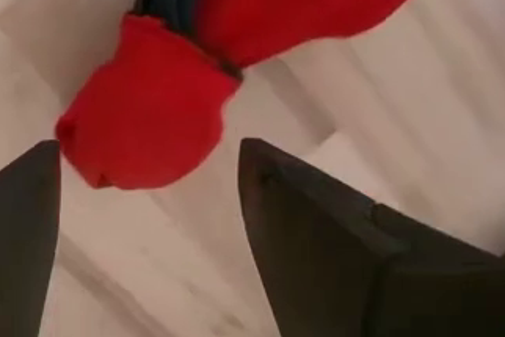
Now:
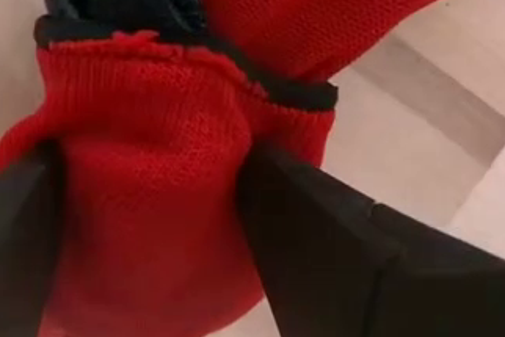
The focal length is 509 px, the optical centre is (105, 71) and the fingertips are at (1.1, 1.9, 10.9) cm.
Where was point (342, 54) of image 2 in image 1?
[253, 57]
